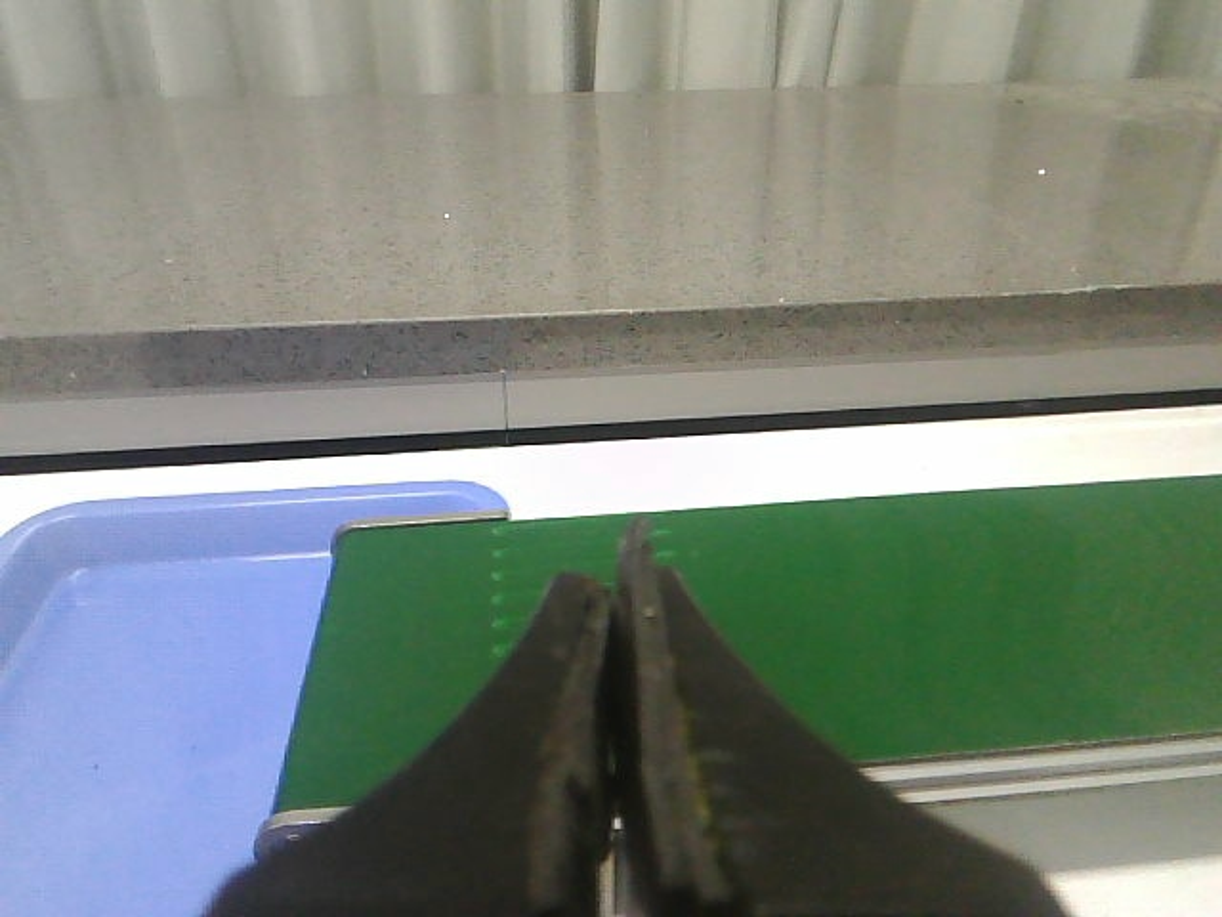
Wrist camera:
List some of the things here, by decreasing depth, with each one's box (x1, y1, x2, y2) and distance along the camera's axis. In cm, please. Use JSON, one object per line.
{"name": "blue plastic tray", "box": [0, 483, 504, 917], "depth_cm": 45.1}
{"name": "green board", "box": [277, 478, 1222, 812], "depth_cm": 37.4}

